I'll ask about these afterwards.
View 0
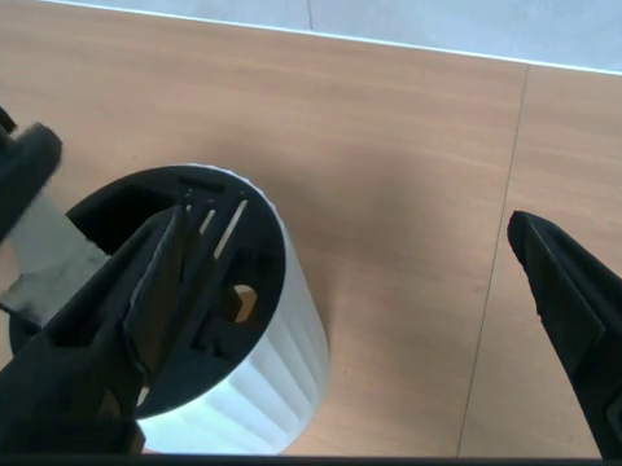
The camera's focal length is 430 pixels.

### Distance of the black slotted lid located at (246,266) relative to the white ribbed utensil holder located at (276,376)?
67 mm

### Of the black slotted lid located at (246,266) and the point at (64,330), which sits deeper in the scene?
the black slotted lid located at (246,266)

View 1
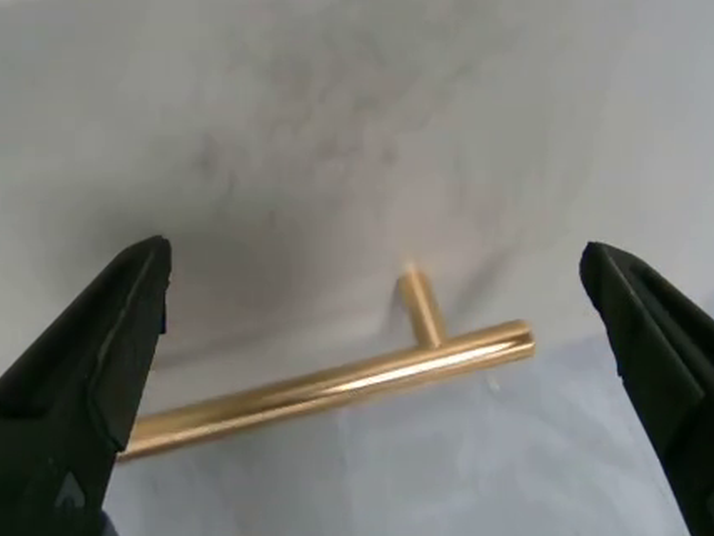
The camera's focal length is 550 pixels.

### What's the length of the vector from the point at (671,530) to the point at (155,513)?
529 mm

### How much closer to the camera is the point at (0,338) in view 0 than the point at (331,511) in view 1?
120 mm

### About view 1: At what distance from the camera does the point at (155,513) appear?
580 mm

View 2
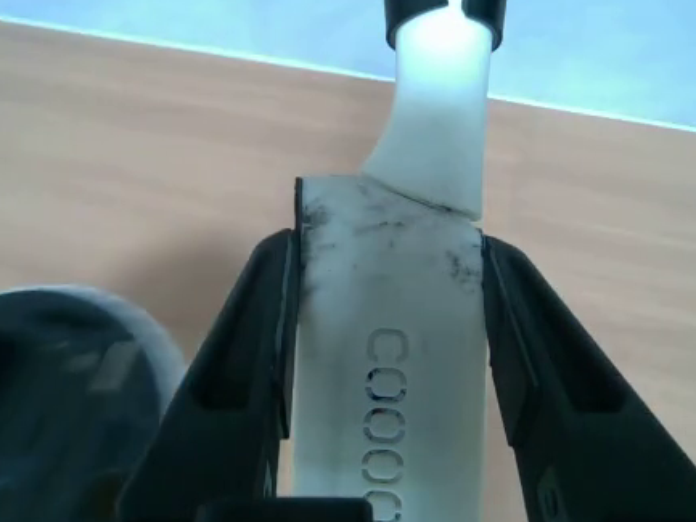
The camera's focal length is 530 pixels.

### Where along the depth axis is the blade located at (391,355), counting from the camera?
121 mm

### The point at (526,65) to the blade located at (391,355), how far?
549 mm

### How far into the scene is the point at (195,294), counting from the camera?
492 mm

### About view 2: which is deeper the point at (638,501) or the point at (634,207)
the point at (634,207)

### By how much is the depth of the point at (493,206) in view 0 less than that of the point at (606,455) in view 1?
107 mm

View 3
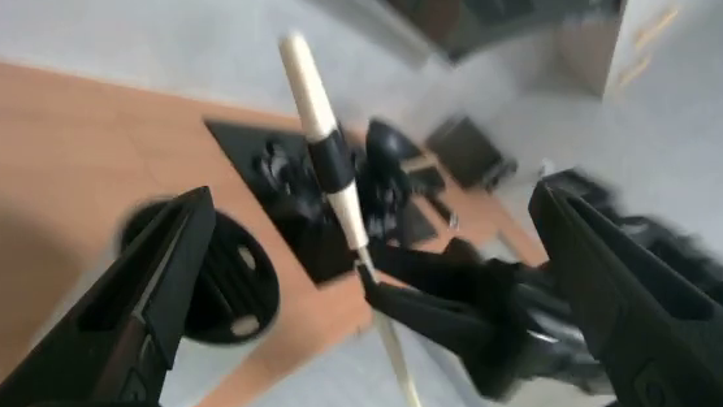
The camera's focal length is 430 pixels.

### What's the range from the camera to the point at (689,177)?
1867 mm

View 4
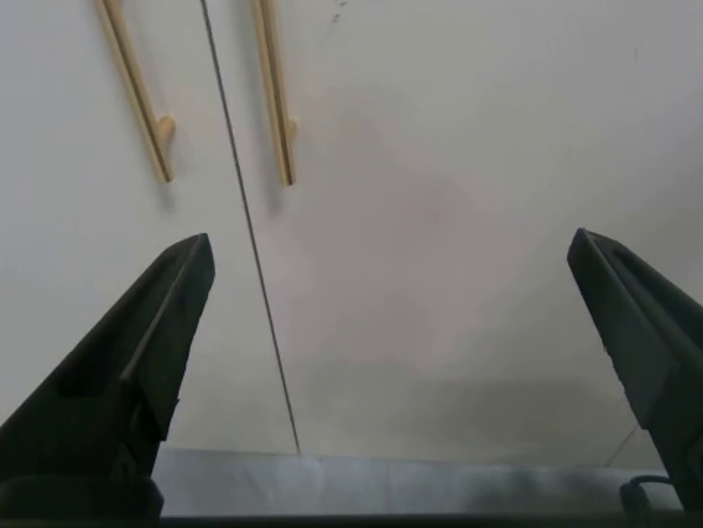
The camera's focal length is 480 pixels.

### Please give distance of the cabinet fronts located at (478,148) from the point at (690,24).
129 mm

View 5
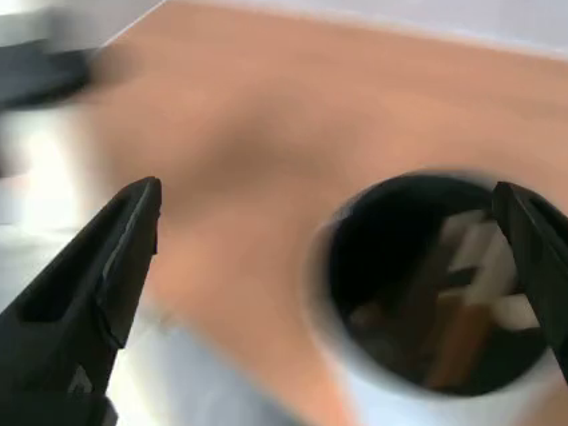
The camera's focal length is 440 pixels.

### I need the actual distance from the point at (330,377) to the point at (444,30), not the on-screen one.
598 mm

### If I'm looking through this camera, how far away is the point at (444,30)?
726 mm

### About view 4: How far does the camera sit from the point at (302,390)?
540 mm

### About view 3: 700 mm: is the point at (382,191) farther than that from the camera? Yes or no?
yes

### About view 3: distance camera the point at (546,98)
2081 mm

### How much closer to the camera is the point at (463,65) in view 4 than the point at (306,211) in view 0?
228 mm

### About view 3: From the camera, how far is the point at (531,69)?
1960 mm

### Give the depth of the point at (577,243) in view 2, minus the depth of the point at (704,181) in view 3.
-1330 mm

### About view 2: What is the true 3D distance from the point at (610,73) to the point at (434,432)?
567 mm

